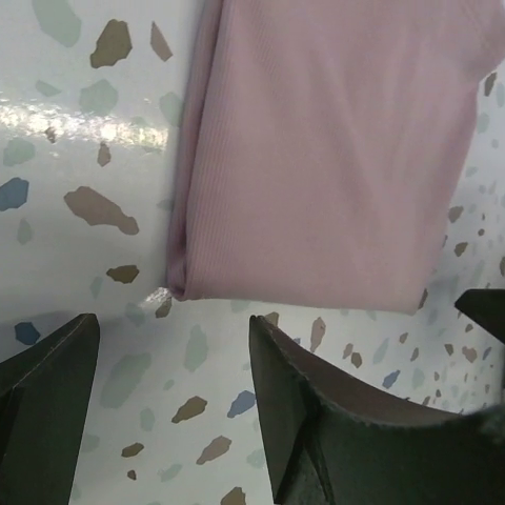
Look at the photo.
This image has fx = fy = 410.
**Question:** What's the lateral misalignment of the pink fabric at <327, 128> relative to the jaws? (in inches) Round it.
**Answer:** Close to 3 inches right.

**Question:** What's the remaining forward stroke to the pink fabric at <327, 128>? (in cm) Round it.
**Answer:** About 10 centimetres, forward only.

